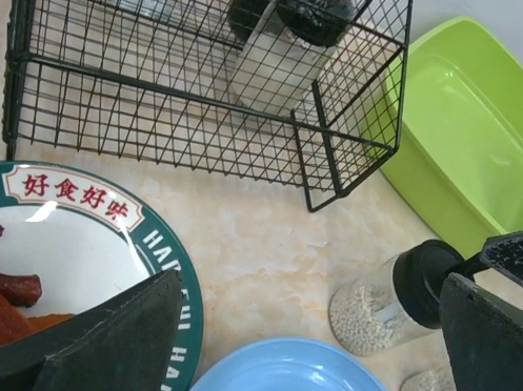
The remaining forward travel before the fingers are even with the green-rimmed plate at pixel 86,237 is 11.0 cm.
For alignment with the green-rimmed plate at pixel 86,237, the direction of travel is left.
